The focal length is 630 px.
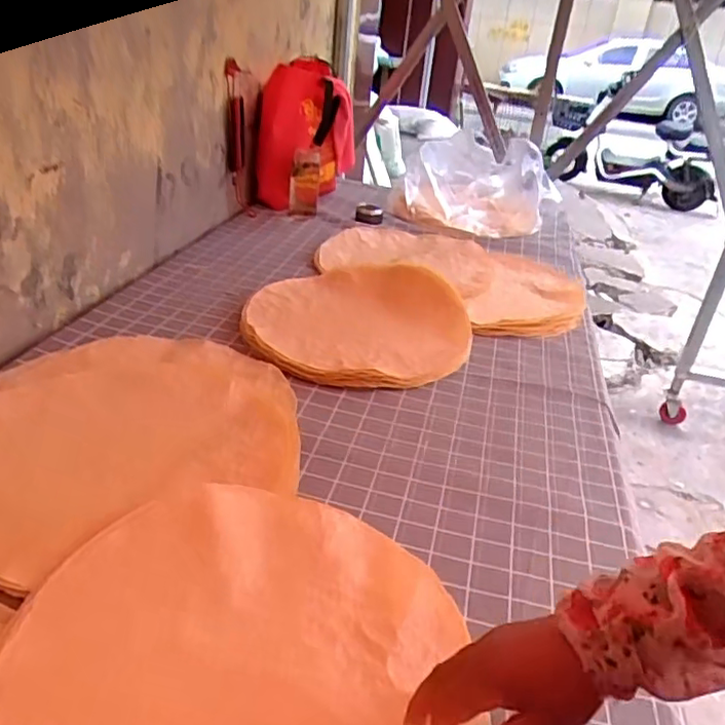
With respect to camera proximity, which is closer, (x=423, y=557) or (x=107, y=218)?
(x=423, y=557)

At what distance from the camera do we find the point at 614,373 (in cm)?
233.5

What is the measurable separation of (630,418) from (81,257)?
1.843 meters

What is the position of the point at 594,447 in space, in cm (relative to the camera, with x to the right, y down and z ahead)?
(29.7, 10.9, 80.9)

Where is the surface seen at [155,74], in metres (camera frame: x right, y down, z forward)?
(-0.377, -0.525, 1.148)

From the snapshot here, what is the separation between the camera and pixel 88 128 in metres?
1.004

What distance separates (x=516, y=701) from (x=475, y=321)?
0.745m

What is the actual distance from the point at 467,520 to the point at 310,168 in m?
1.105

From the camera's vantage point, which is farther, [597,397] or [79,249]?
[79,249]

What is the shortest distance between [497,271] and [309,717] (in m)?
0.999

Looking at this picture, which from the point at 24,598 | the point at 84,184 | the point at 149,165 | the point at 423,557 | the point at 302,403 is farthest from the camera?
the point at 149,165

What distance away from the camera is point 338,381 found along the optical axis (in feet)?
2.841

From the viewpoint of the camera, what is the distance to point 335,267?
119.7 centimetres

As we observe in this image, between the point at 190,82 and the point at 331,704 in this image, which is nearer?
the point at 331,704

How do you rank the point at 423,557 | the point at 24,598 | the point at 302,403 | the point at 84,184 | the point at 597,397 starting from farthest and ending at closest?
the point at 84,184
the point at 597,397
the point at 302,403
the point at 423,557
the point at 24,598

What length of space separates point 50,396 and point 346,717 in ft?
1.666

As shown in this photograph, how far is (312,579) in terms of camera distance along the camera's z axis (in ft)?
1.864

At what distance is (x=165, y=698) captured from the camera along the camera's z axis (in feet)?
1.513

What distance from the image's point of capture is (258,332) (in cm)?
94.1

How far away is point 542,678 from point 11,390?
0.666 metres

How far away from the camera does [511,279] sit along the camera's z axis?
128.4 cm

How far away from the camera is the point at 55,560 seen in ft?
1.839

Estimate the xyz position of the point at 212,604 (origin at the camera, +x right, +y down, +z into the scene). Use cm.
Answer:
(-12.6, 20.3, 52.9)
